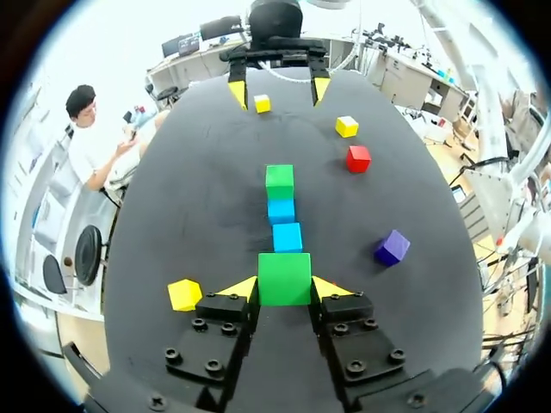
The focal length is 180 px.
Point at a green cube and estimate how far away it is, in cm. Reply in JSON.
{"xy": [283, 276], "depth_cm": 9.9}
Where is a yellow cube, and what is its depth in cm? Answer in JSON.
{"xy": [183, 294], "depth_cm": 16.6}
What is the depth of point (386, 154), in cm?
29.6
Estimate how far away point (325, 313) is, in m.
0.064
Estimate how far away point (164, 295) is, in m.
0.190
